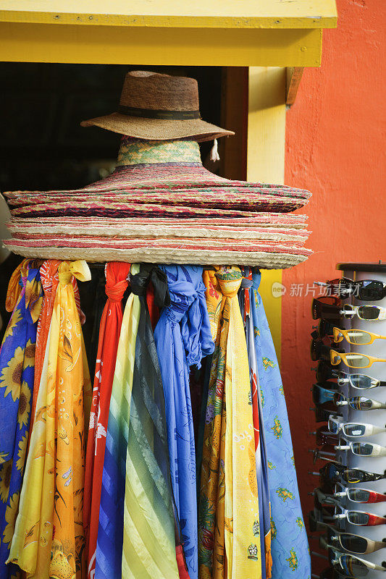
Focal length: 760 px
I want to know how far the hat crown at (159,92) is from the camera. Answer in feet. Answer in a sentence.
=> I'd say 5.8 feet.
Could you work out the distance between the hanging scarf at (45,320) and the red scarf at (103,402)? Answer in feet. Answer in a sentence.
=> I'd say 0.7 feet.
I need to know: is the black sunglasses at (347,474) over 2 feet from the camera?
=> yes
Calculate the distance from the straw hat at (158,109) to the black sunglasses at (347,474). Answer in feet. Tell me briefly.
=> Close to 3.1 feet.
What's the distance from my viewpoint to the straw hat at (158,109)? Answer in feet. Answer in a sentence.
=> I'd say 5.8 feet.
depth check: the red scarf at (103,402) beyond the point at (279,282)?
=> no
Please tell me the depth of the pair of sunglasses at (344,401) as seen from the camera. Answer in feet. Tell me briefly.
=> Roughly 5.8 feet from the viewpoint.
